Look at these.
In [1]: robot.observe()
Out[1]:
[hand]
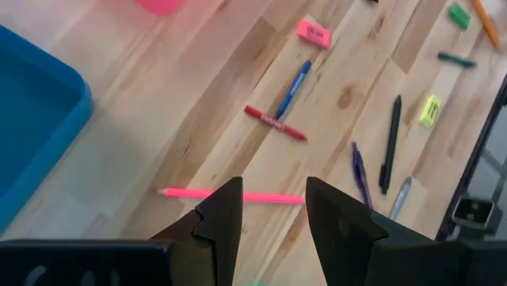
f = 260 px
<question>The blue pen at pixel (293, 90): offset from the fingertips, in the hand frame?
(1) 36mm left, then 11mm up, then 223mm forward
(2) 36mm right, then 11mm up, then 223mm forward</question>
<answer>(2) 36mm right, then 11mm up, then 223mm forward</answer>
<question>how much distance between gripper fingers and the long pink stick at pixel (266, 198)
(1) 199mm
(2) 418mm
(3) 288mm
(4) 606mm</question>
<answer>(1) 199mm</answer>
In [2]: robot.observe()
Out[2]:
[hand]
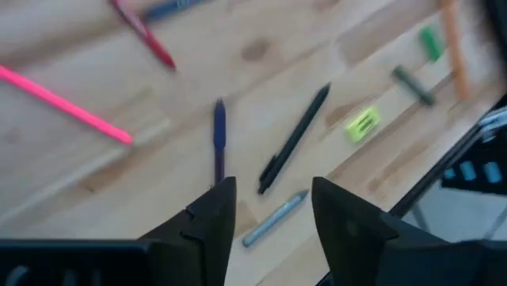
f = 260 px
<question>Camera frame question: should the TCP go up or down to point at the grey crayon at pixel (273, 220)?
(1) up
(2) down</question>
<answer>(2) down</answer>
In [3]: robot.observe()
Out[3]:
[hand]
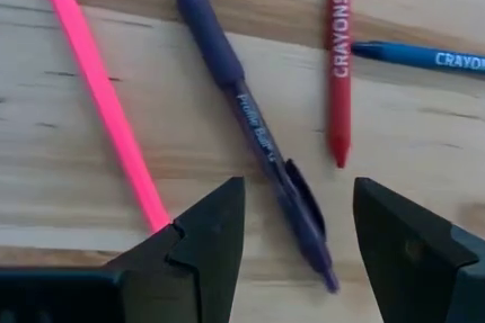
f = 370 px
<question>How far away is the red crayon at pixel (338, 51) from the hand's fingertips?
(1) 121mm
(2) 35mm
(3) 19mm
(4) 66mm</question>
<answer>(4) 66mm</answer>
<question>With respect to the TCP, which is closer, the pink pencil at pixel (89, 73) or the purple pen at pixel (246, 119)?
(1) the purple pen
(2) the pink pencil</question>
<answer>(1) the purple pen</answer>
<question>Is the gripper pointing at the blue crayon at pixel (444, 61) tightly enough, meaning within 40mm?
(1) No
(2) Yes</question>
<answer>(1) No</answer>
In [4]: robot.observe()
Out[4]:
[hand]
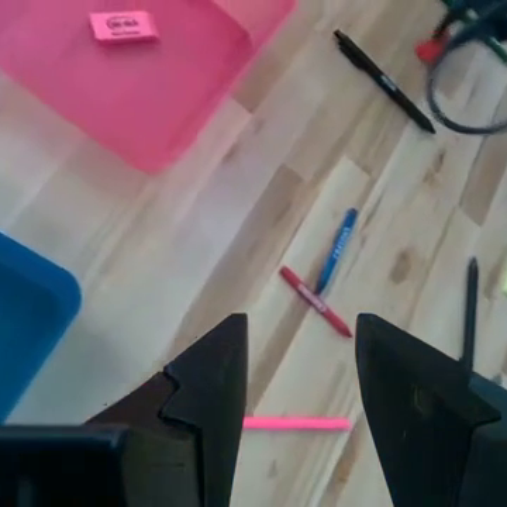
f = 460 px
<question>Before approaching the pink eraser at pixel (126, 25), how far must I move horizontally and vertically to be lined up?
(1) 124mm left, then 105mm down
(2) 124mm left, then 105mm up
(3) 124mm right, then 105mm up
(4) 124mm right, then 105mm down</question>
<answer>(2) 124mm left, then 105mm up</answer>
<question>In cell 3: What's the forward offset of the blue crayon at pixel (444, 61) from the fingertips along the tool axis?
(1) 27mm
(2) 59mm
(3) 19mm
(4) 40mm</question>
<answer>(2) 59mm</answer>
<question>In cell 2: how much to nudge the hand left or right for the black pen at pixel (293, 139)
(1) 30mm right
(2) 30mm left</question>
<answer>(1) 30mm right</answer>
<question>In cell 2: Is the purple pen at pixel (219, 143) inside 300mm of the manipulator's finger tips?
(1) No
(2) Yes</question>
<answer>(2) Yes</answer>
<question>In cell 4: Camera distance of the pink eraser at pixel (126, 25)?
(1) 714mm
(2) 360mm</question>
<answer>(2) 360mm</answer>
